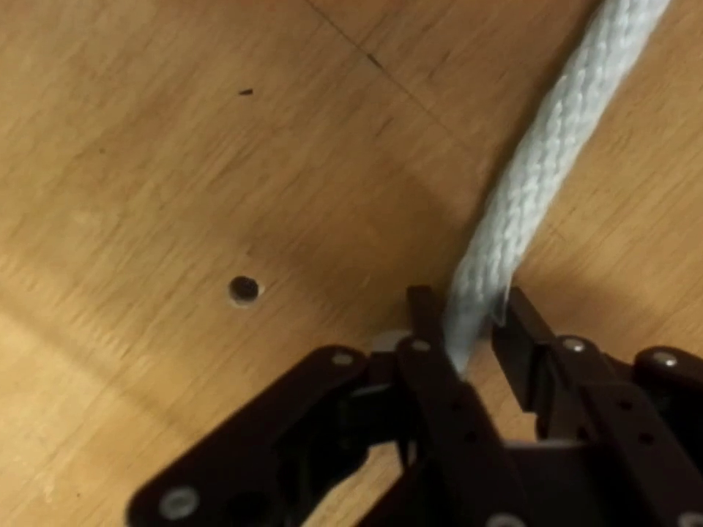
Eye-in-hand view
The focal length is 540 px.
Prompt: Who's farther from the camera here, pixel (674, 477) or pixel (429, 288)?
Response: pixel (429, 288)

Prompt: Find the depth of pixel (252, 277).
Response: about 17.2 cm

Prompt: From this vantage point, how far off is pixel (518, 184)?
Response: about 15.6 cm

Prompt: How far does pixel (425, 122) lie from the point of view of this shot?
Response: about 16.3 cm

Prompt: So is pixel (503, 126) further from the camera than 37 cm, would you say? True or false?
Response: false

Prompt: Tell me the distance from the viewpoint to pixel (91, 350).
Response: about 17.7 cm

